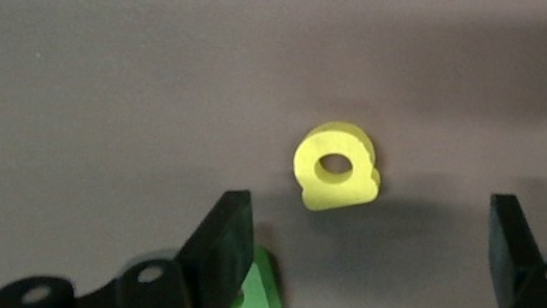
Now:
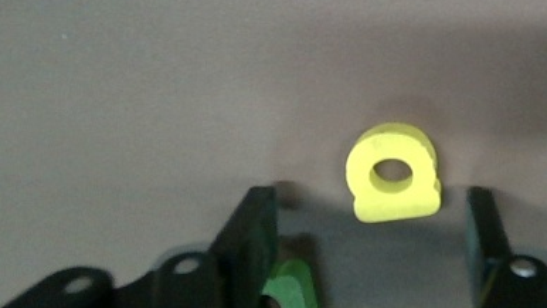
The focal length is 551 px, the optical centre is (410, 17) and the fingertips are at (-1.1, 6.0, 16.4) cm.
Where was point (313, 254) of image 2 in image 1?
[269, 241]
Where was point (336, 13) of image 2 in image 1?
[281, 26]
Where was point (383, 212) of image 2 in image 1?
[328, 200]
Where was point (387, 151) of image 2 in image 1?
[330, 146]
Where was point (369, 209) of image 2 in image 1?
[315, 198]
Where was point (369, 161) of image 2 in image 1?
[314, 155]
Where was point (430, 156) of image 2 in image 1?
[367, 151]
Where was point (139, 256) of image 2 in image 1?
[110, 245]
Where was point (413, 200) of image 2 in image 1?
[353, 190]
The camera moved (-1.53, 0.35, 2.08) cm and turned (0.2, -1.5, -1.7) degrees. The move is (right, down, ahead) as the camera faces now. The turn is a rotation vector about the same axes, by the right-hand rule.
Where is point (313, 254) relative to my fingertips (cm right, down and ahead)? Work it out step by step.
Match in image 1: (269, 241)
Lens distortion: small
Corrected for the turn = (269, 241) rotated by (-0.2, 1.5, 1.7) degrees = (278, 238)
Parallax in x = 278 − 313 = -35 px
Pixels from centre = 278 − 410 = -132 px
Depth = (focal length × move right − pixels from centre × move ahead) ÷ parallax = (551 × (-1.53) − (-132) × 2.08) ÷ (-35) = (-843.03 − (-274.56)) ÷ (-35) = -568.47 ÷ (-35) = 16.2 cm
Right of the camera = (x − centre x) × depth ÷ focal length = (313 − 410) × 16.2 ÷ 551 = -2.9 cm
Down from the camera = (y − centre y) × depth ÷ focal length = (254 − 17) × 16.2 ÷ 551 = 7.0 cm
From the fingertips = (right, down, depth) − fingertips = (-2.9, 7.0, 16.2) − (-1.1, 6.0, 16.4) = (-1.8, 1.0, -0.2) cm
Between the fingers? yes
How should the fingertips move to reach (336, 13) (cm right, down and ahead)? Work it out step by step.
Match in image 1: (281, 26)
Lens distortion: small
Corrected for the turn = (281, 26) rotated by (-0.2, 1.5, 1.7) degrees = (296, 24)
Parallax in x = 296 − 336 = -40 px
Pixels from centre = 296 − 410 = -114 px
Depth = (focal length × move right − pixels from centre × move ahead) ÷ parallax = (551 × (-1.53) − (-114) × 2.08) ÷ (-40) = (-843.03 − (-237.12)) ÷ (-40) = -605.91 ÷ (-40) = 15.1 cm
Right of the camera = (x − centre x) × depth ÷ focal length = (336 − 410) × 15.1 ÷ 551 = -2.0 cm
Down from the camera = (y − centre y) × depth ÷ focal length = (13 − 17) × 15.1 ÷ 551 = -0.1 cm
From the fingertips = (right, down, depth) − fingertips = (-2.0, -0.1, 15.1) − (-1.1, 6.0, 16.4) = (-0.9, -6.1, -1.3) cm
Between the fingers? no
